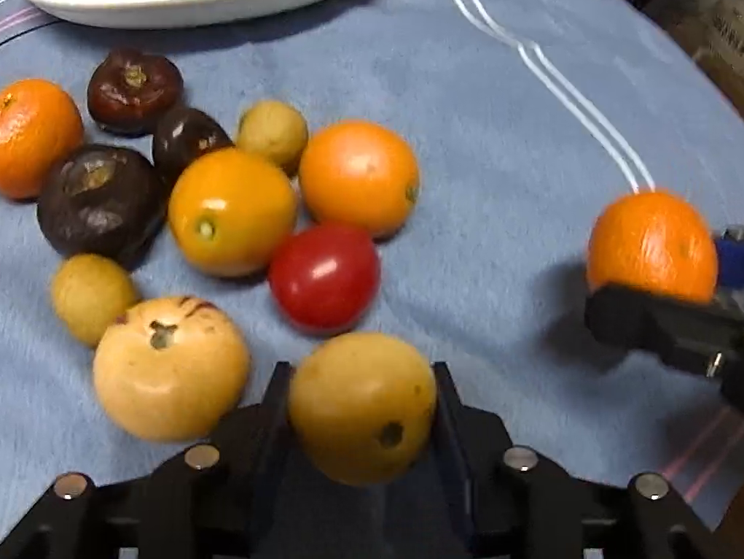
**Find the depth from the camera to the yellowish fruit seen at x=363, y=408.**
9.4 centimetres

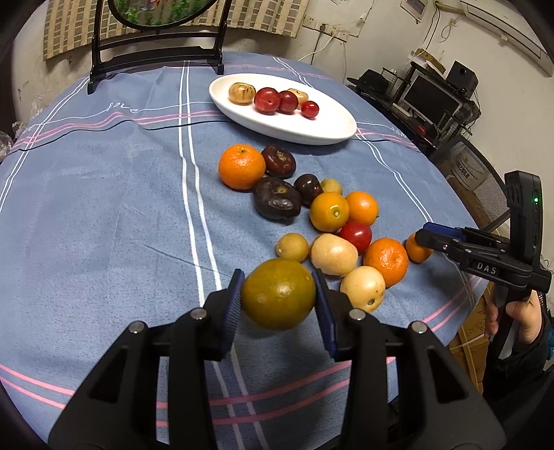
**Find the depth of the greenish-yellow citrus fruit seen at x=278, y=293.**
9.1 centimetres

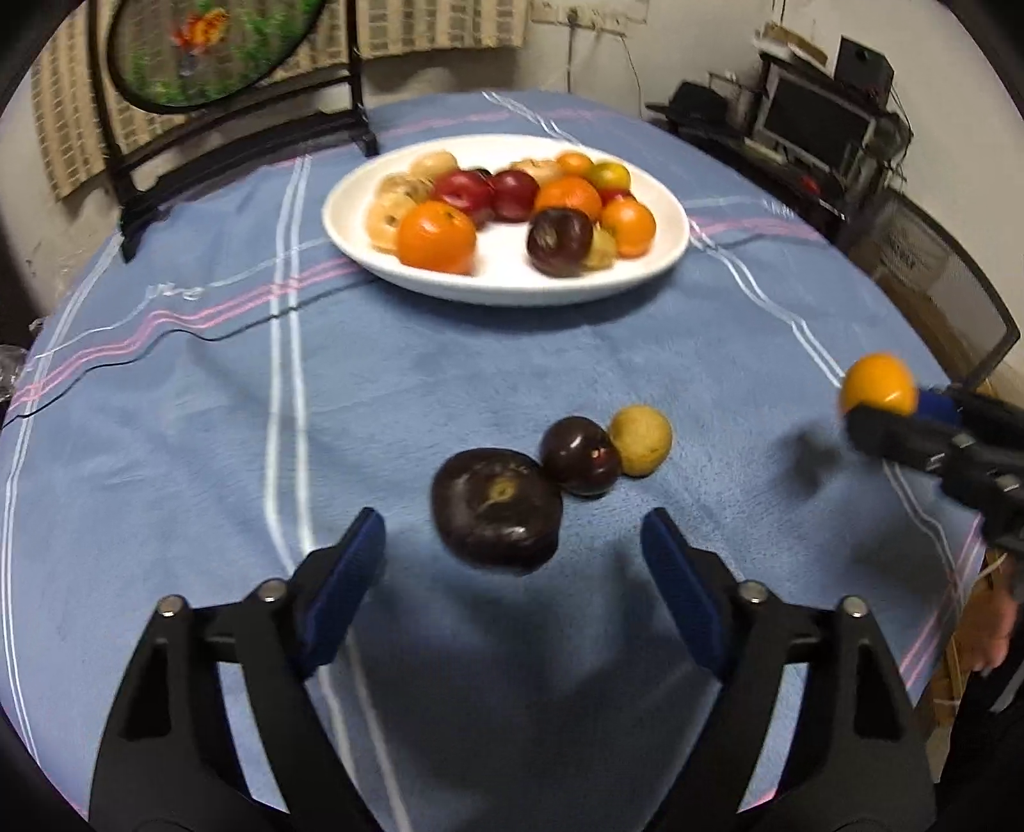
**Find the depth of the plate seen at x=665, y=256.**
20.3 centimetres

